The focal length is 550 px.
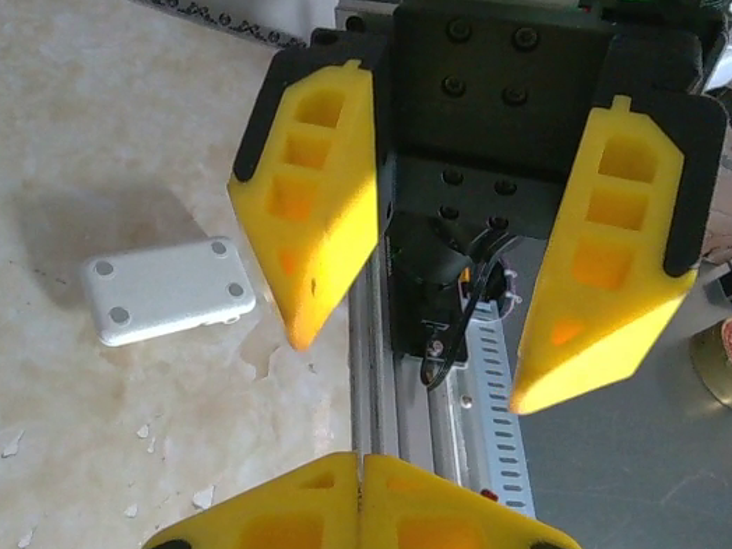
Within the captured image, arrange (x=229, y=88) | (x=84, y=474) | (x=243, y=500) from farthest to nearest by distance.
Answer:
(x=229, y=88) > (x=84, y=474) > (x=243, y=500)

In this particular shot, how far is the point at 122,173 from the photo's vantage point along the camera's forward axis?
437mm

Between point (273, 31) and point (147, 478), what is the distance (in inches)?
20.73

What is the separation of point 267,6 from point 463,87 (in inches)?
22.42

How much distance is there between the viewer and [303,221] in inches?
4.65

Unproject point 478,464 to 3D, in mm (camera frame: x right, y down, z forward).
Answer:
(89, 151, 434)

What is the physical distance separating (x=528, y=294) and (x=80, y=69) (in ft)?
1.54

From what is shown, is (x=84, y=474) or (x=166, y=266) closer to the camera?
(x=84, y=474)

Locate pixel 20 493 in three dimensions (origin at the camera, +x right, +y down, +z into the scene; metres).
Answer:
(-0.196, 0.124, 0.303)

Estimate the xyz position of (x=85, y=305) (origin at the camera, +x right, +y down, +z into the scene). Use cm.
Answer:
(-19.3, 2.1, 37.2)

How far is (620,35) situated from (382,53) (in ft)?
0.18

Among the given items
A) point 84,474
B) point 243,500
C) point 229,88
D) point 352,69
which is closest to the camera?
point 243,500

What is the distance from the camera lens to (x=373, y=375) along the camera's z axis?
0.44 m

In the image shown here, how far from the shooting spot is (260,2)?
2.048 ft

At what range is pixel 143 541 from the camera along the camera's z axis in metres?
0.32

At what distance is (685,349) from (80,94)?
0.67 meters

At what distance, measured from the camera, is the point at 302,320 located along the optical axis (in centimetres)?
11.8

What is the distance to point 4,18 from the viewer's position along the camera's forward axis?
1.532ft

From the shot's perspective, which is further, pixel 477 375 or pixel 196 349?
pixel 477 375

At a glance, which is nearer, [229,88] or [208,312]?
[208,312]

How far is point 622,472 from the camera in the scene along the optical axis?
492mm

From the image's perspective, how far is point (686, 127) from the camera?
10.9cm
